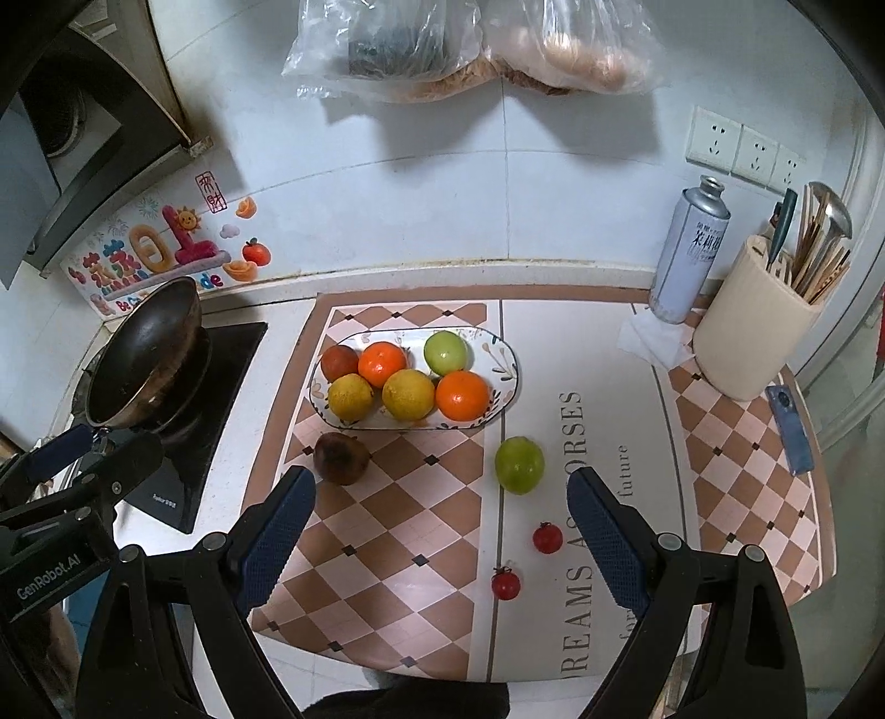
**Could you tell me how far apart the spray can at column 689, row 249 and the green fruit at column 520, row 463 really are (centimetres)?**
roughly 37.5 centimetres

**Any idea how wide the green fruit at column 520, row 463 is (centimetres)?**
About 5.3 centimetres.

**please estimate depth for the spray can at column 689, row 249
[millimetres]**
It's roughly 358 millimetres from the lens.

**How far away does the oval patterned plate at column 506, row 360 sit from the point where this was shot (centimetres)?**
43.9 centimetres or so.

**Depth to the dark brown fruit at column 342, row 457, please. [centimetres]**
35.2 centimetres.

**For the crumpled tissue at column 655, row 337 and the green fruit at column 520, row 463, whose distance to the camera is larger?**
The crumpled tissue, I'd say.

